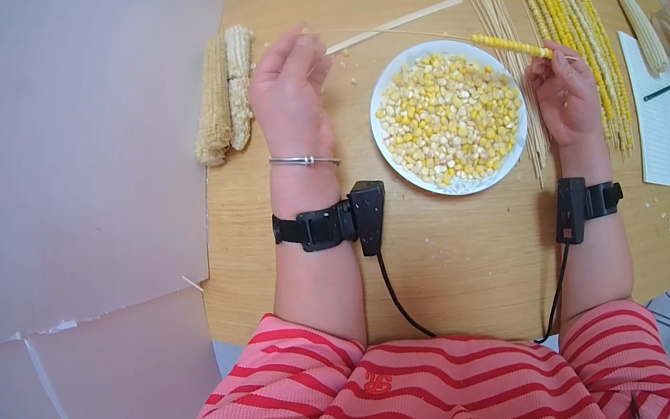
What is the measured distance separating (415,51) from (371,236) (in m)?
0.22

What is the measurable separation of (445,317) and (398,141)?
22.0 cm

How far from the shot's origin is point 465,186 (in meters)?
0.29

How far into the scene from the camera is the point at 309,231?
10.21 inches

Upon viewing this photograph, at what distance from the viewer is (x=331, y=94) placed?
14.03 inches

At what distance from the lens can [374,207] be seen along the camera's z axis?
10.67 inches

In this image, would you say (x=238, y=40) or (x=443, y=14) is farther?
(x=238, y=40)

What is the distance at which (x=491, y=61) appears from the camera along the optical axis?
0.28 m

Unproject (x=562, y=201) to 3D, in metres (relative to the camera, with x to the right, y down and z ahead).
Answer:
(0.230, -0.001, 0.232)

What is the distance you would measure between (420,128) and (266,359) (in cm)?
27.7

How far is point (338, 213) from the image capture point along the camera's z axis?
10.89 inches

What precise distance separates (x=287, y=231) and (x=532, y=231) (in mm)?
284

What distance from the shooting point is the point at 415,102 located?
0.30 metres

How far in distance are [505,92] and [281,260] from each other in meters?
0.30

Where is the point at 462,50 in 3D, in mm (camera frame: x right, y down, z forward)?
(153, -186, 289)

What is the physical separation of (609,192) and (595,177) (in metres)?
0.03

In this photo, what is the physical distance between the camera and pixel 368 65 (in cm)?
34.5

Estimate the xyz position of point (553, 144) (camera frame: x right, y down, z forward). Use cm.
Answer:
(27.4, -7.5, 28.6)

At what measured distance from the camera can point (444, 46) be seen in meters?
0.29
